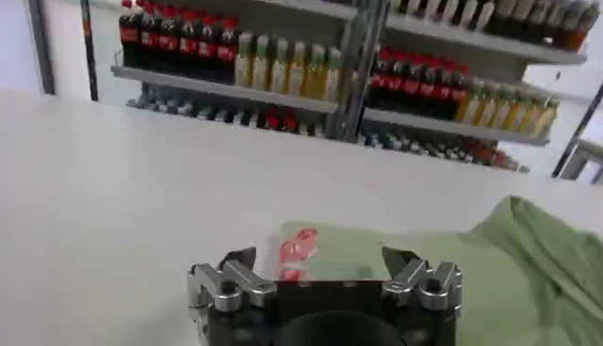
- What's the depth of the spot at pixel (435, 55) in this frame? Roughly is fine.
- 5 feet
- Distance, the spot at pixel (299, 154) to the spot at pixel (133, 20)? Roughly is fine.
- 3 feet
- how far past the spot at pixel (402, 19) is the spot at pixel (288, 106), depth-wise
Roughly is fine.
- 1 foot
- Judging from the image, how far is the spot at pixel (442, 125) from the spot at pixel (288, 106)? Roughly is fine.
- 2 feet
